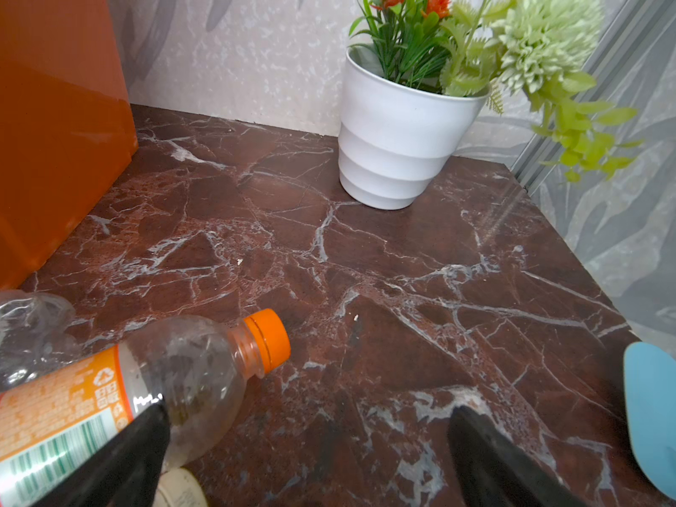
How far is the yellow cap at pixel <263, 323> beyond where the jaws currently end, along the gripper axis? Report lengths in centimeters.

The fingertips would draw level with the yellow cap at pixel <263, 323> after a forward move of 5.8 cm.

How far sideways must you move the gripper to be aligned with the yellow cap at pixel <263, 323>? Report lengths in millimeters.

The sideways correction needed to align the end effector with the yellow cap at pixel <263, 323> is 20 mm left.

